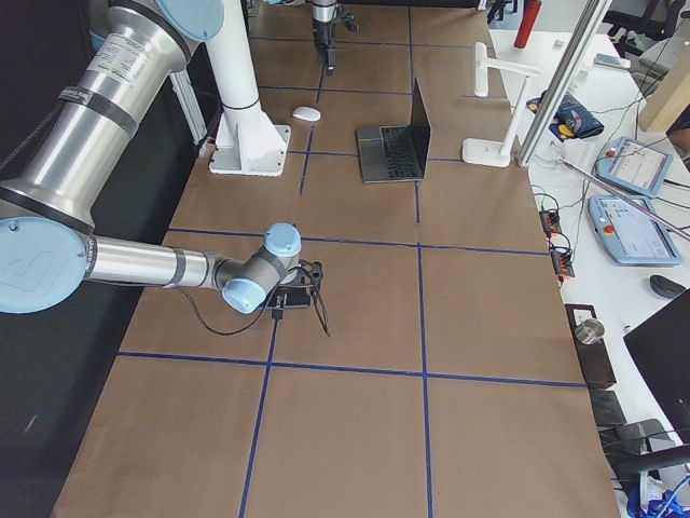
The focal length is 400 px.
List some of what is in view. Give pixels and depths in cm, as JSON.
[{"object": "white computer mouse", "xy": [300, 112], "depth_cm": 158.6}, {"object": "navy space pattern pouch", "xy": [573, 119], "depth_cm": 172.3}, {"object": "aluminium frame post", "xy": [591, 17], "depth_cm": 102.1}, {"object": "orange black adapter box", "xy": [551, 221], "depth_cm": 137.9}, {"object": "metal cup", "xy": [588, 331], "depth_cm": 108.2}, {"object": "black box under cup", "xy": [596, 367], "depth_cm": 105.7}]
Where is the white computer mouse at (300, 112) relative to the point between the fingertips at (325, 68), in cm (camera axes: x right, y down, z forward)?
-10.8, 9.0, 18.6
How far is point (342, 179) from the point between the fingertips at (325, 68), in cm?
39.5
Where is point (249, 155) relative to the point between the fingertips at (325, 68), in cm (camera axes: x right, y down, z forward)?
-26.9, 30.3, 1.5
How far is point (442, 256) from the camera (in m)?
1.219
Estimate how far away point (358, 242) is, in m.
1.245
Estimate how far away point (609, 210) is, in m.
1.419
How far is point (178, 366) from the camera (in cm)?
101.7
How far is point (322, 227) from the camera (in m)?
1.276
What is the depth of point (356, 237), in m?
1.257
